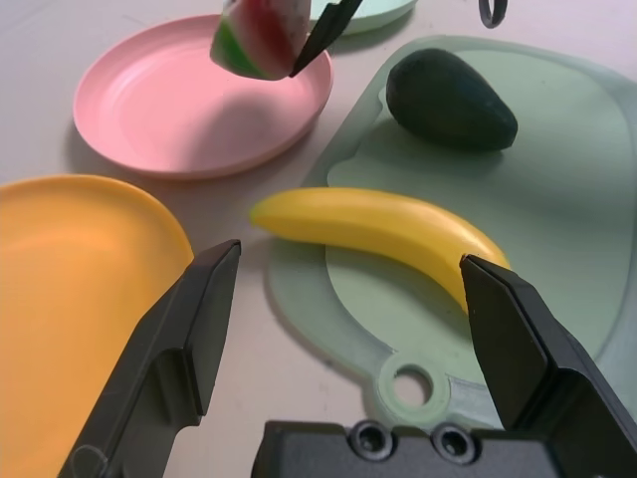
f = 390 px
How far back from the lens is the surface at (x=94, y=172)? Roughly 11 inches
Is the surface at (x=605, y=295) nearer the camera than the surface at (x=188, y=82) is? Yes
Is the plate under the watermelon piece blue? No, it's pink.
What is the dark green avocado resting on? The green cutting board.
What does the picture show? A gripper's black jaws are open around a toy banana, with an avocado on a green cutting board, pink and orange plates, and a watermelon piece held by another gripper above the pink plate.
the depth at the banana at (x=389, y=224)? Roughly 8 inches
